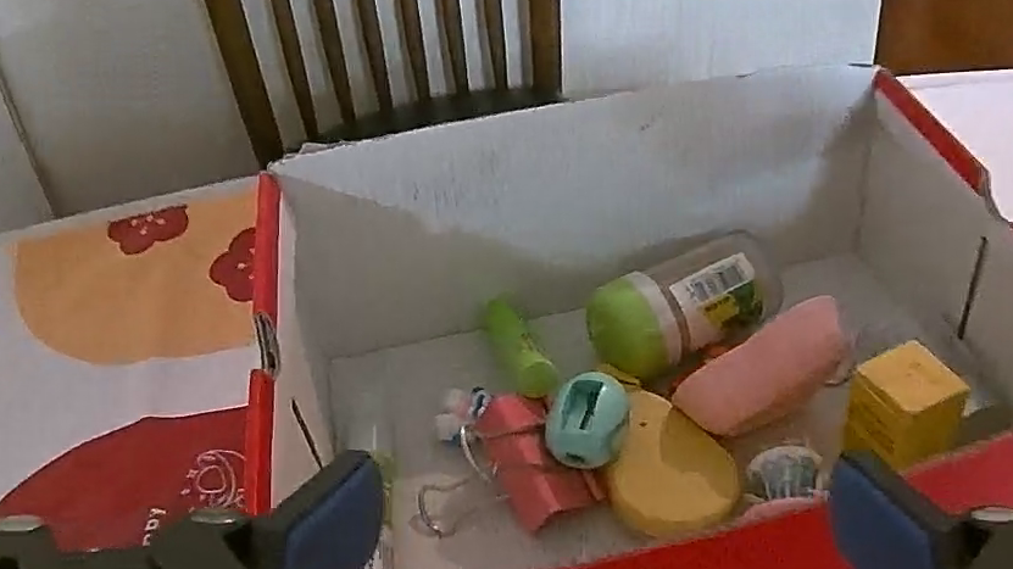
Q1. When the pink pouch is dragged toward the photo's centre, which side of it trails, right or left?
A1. right

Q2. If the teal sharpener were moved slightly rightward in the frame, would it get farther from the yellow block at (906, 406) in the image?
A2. no

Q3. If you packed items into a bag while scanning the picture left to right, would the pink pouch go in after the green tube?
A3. yes

